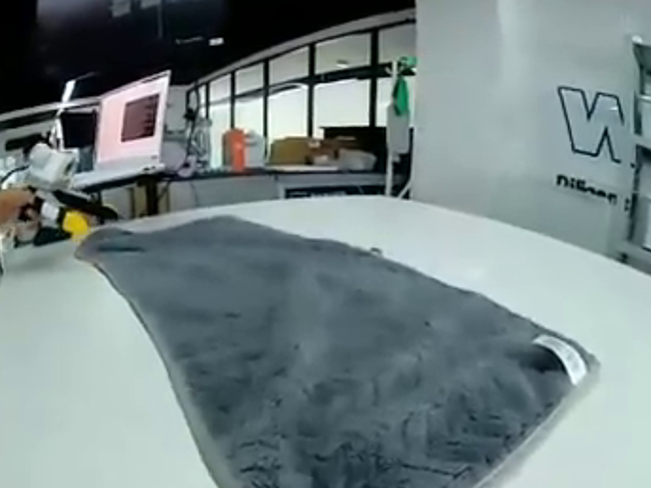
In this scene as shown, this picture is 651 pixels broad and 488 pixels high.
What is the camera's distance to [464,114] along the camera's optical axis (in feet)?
9.165

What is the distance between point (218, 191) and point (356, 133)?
205.1 cm

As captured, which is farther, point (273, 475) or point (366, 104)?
point (366, 104)

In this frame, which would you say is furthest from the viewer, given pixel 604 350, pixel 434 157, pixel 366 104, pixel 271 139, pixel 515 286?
pixel 271 139

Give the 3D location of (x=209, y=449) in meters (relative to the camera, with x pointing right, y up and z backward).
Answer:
(-0.061, -0.105, -0.181)

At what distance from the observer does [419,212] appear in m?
1.115

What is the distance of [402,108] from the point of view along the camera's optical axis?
2725 millimetres

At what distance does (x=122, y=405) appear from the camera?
0.216 metres

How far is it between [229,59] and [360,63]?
2489 millimetres

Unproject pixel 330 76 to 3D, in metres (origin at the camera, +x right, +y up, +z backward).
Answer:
(0.082, 2.062, -4.549)

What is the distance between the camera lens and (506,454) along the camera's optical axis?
0.178m

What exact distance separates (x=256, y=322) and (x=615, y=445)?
0.295 meters

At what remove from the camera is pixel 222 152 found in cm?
274.5

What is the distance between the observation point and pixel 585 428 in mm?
209

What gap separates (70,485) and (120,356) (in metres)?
0.141

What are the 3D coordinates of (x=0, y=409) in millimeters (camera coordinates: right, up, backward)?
(-232, -99, -196)

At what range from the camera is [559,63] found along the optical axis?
2285mm

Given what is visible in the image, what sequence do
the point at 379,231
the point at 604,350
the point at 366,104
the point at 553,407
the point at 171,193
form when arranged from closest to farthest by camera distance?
the point at 553,407 < the point at 604,350 < the point at 379,231 < the point at 171,193 < the point at 366,104

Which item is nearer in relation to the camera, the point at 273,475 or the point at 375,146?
the point at 273,475

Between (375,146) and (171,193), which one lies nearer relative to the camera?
(171,193)

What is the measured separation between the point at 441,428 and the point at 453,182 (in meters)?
2.939

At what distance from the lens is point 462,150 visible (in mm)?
2847

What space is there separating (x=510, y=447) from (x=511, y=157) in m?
2.823
